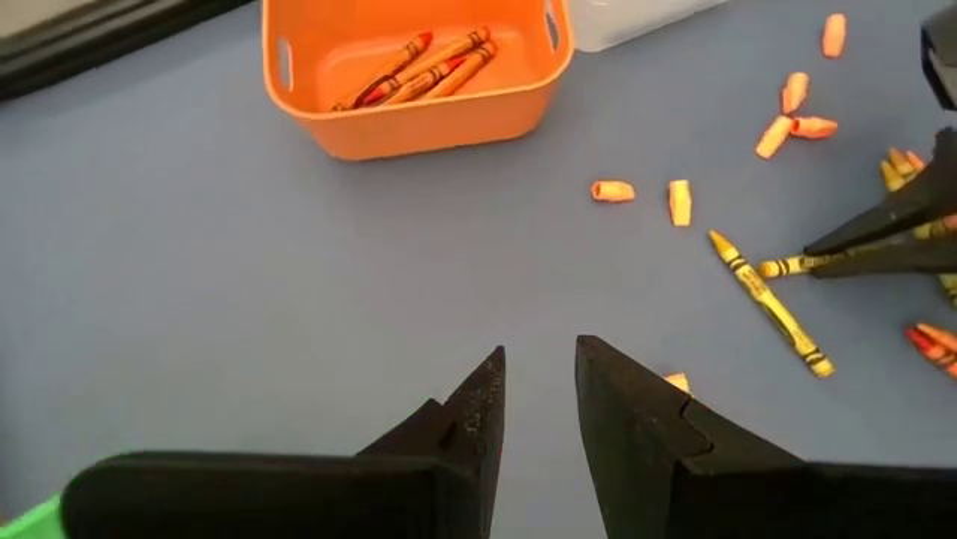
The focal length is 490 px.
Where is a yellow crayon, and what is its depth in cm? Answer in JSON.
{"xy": [815, 360], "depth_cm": 24.8}
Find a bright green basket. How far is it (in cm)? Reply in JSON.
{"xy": [45, 514], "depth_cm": 17.9}
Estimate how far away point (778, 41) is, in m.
0.31
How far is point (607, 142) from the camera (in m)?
0.29
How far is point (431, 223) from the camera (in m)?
0.28
